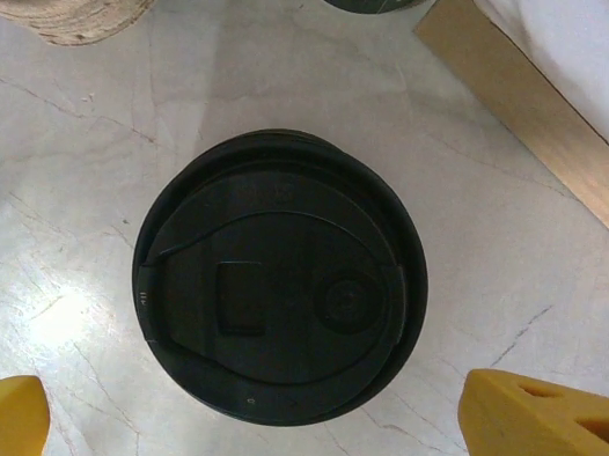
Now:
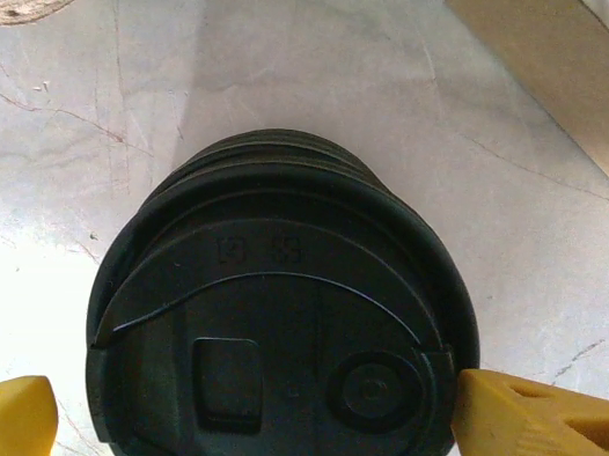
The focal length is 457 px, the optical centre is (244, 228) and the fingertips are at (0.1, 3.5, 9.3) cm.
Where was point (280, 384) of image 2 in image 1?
[279, 296]
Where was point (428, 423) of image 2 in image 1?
[387, 321]
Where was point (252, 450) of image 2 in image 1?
[259, 350]
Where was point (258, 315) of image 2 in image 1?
[265, 244]
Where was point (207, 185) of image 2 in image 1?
[227, 154]
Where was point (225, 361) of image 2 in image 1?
[238, 282]
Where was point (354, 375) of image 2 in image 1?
[334, 289]
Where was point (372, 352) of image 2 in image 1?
[346, 271]
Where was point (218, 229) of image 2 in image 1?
[237, 180]
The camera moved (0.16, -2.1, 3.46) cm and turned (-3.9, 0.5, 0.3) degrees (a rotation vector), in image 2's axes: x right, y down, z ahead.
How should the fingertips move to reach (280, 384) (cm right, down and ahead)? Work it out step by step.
Same point in image 1: (279, 296)
Lens distortion: small
Without the rotation = (279, 296) rotated by (3.9, -0.5, -0.3) degrees = (275, 264)
Shift in y = 264 - 384 = -120 px
Pixels from centre = 264 - 228 = 36 px
Depth = (focal length * move down - pixels from centre * move ahead) / shift = (457 * (-2.1) - 36 * 3.46) / (-120) = (-959.7 - 124.56) / (-120) = -1084.26 / (-120) = 9.0 cm
Right of the camera = (x - centre x) * depth / focal length = (280 - 244) * 9.0 / 457 = 0.7 cm
Down from the camera = (y - centre y) * depth / focal length = (384 - 228) * 9.0 / 457 = 3.1 cm
From the fingertips = (right, down, depth) - fingertips = (0.7, 3.1, 9.0) - (0.1, 3.5, 9.3) = (0.6, -0.4, -0.3) cm
Would closing now pinch that exact spot? yes
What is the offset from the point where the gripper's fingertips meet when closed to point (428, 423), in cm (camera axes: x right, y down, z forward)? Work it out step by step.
Same point in image 1: (387, 321)
Lens distortion: small
Without the rotation = (387, 321) rotated by (3.9, -0.5, -0.3) degrees = (381, 288)
Shift in y = 288 - 423 = -135 px
Pixels from centre = 288 - 228 = 60 px
Depth = (focal length * move down - pixels from centre * move ahead) / shift = (457 * (-2.1) - 60 * 3.46) / (-135) = (-959.7 - 207.6) / (-135) = -1167.3 / (-135) = 8.6 cm
Right of the camera = (x - centre x) * depth / focal length = (428 - 244) * 8.6 / 457 = 3.5 cm
Down from the camera = (y - centre y) * depth / focal length = (423 - 228) * 8.6 / 457 = 3.7 cm
From the fingertips = (right, down, depth) - fingertips = (3.5, 3.7, 8.6) - (0.1, 3.5, 9.3) = (3.4, 0.2, -0.7) cm
Would closing now pinch that exact spot? maybe
